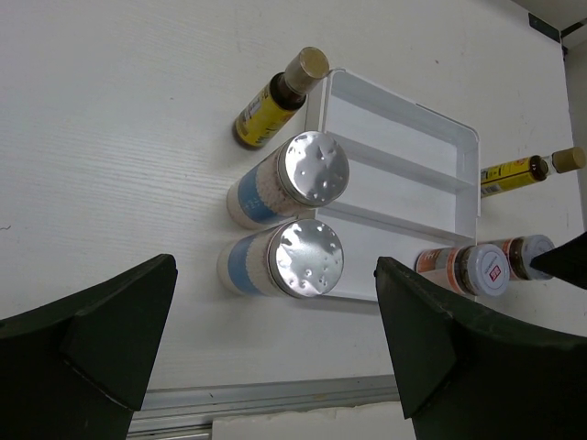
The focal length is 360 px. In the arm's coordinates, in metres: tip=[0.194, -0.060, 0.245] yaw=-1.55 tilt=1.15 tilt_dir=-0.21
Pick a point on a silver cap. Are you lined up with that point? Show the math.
Silver cap: pixel (306, 258)
Going straight down, the gripper lands at: (172, 283)
Gap right in the picture ≈ 0.065 m
Gap up in the picture ≈ 0.014 m
Picture right, in the arm's axes = (cos(yaw), sin(yaw)) = (cos(-1.55), sin(-1.55)) = (0.021, -1.000)
Picture up, in the arm's axes = (-sin(yaw), cos(yaw)) = (1.000, 0.021)
Move = gap right × picture right + gap up × picture up = 0.065 × (0.021, -1.000) + 0.014 × (1.000, 0.021) = (0.015, -0.065) m
Goal = tip + move = (0.194, -0.060) + (0.015, -0.065) = (0.209, -0.125) m
Length of the move = √(0.015² + (-0.065)²) = 0.067 m
Lined up (within 0.02 m)? 0.067 ≥ 0.02, so no
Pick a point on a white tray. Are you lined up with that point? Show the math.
White tray: pixel (408, 202)
Going straight down, the gripper lands at: (172, 283)
Gap right in the picture ≈ 0.307 m
Gap up in the picture ≈ 0.118 m
Picture right, in the arm's axes = (cos(yaw), sin(yaw)) = (cos(-1.55), sin(-1.55)) = (0.021, -1.000)
Picture up, in the arm's axes = (-sin(yaw), cos(yaw)) = (1.000, 0.021)
Move = gap right × picture right + gap up × picture up = 0.307 × (0.021, -1.000) + 0.118 × (1.000, 0.021) = (0.124, -0.305) m
Goal = tip + move = (0.194, -0.060) + (0.124, -0.305) = (0.318, -0.365) m
Length of the move = √(0.124² + (-0.305)²) = 0.329 m
Lined up (within 0.02 m)? 0.329 ≥ 0.02, so no
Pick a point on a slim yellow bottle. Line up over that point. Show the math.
Slim yellow bottle: pixel (282, 96)
Going straight down, the gripper lands at: (172, 283)
Gap right in the picture ≈ 0.062 m
Gap up in the picture ≈ 0.159 m
Picture right, in the arm's axes = (cos(yaw), sin(yaw)) = (cos(-1.55), sin(-1.55)) = (0.021, -1.000)
Picture up, in the arm's axes = (-sin(yaw), cos(yaw)) = (1.000, 0.021)
Move = gap right × picture right + gap up × picture up = 0.062 × (0.021, -1.000) + 0.159 × (1.000, 0.021) = (0.160, -0.059) m
Goal = tip + move = (0.194, -0.060) + (0.160, -0.059) = (0.354, -0.119) m
Length of the move = √(0.160² + (-0.059)²) = 0.171 m
Lined up to begin with (within 0.02 m)? 0.171 ≥ 0.02, so no
